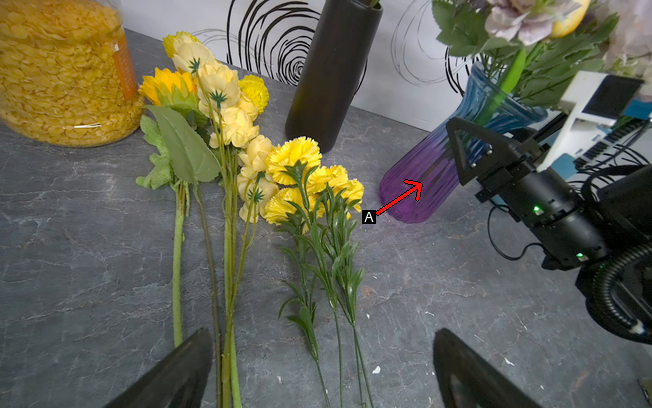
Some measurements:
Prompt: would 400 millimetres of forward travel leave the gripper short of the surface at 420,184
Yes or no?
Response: no

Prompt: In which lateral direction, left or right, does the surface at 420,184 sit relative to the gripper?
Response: right

